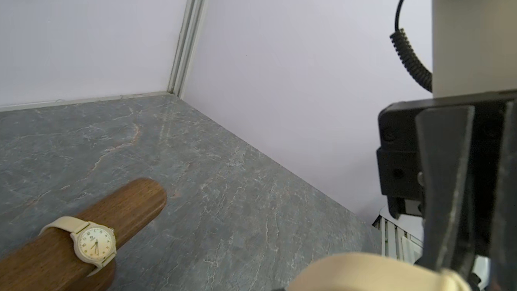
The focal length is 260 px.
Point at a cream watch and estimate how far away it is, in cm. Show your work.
Location: (95, 245)
Endpoints: (61, 217), (110, 261)
Span in the image = √((110 − 61)² + (261 − 217)²) = 66 px
Actual span ≈ 5.8 cm
Depth = focal length × actual span / span in the image = 260 × 5.8 / 66 = 22.8 cm
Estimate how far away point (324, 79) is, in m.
0.676
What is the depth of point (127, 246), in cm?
34.1
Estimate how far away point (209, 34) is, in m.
0.762
